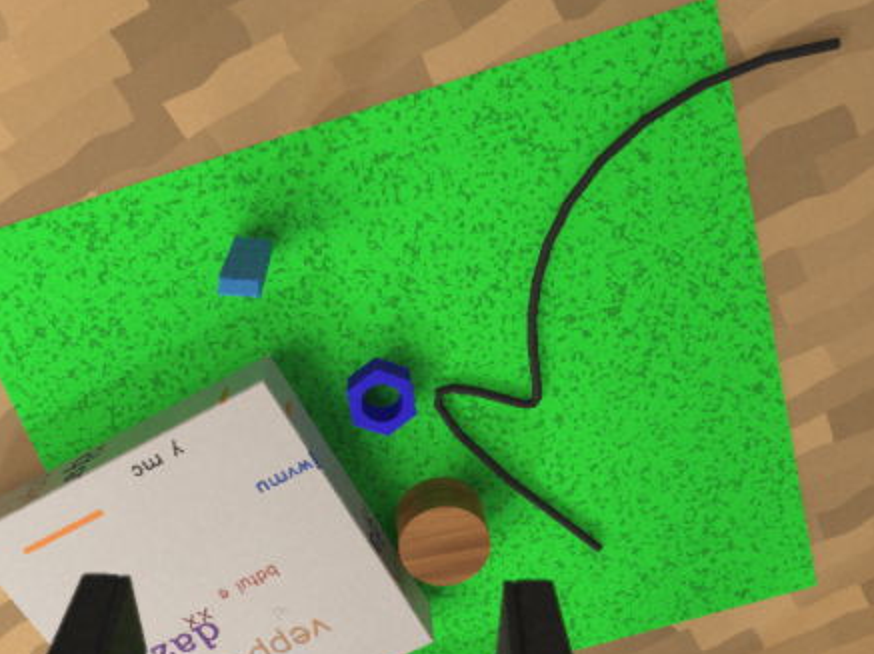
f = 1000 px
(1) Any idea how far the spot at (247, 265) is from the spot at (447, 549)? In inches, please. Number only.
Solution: 5.8
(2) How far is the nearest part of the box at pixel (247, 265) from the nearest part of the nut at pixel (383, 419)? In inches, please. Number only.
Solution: 2.3
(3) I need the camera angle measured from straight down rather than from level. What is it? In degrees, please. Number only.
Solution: 21
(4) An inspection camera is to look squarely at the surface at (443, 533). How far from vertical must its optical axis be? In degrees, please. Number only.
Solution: 0
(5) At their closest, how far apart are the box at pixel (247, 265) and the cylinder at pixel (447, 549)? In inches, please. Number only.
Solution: 4.6
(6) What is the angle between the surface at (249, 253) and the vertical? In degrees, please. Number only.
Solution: 0
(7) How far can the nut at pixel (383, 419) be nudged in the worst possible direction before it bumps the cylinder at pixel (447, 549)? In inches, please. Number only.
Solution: 1.3
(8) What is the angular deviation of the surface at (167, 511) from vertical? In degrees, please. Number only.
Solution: 90
